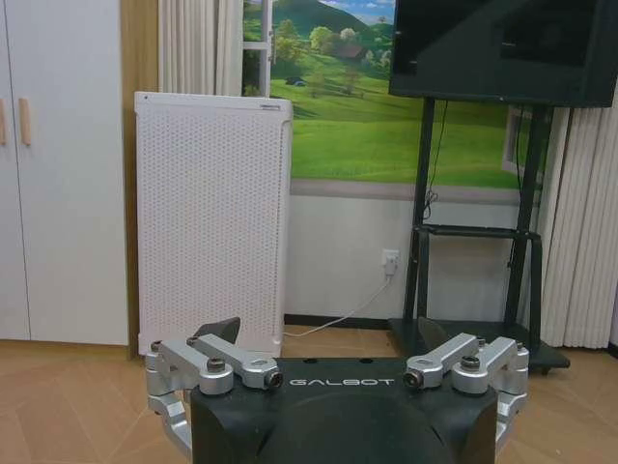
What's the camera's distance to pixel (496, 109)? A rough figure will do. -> 72 in.
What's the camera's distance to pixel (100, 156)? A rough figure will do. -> 55 in.
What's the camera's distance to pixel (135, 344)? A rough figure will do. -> 62 in.
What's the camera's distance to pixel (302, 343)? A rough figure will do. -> 72 in.
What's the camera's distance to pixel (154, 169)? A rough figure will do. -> 54 in.
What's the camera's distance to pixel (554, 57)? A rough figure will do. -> 62 in.
